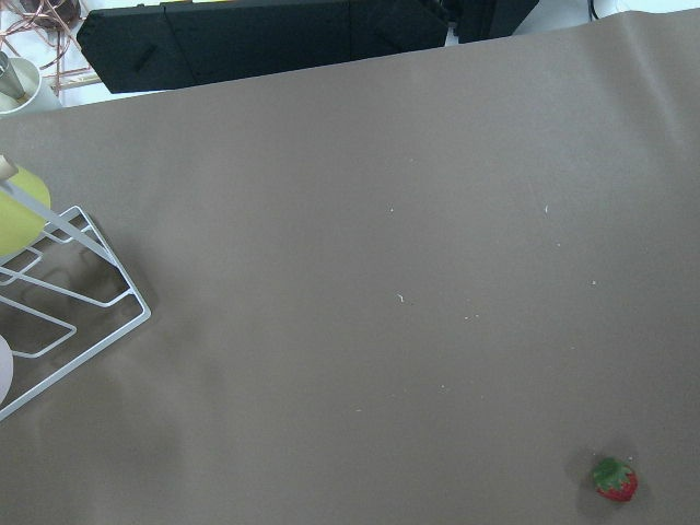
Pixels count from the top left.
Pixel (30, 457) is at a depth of forty-two centimetres.
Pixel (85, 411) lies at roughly forty-three centimetres from the camera.
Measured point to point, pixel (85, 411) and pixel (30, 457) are six centimetres apart.
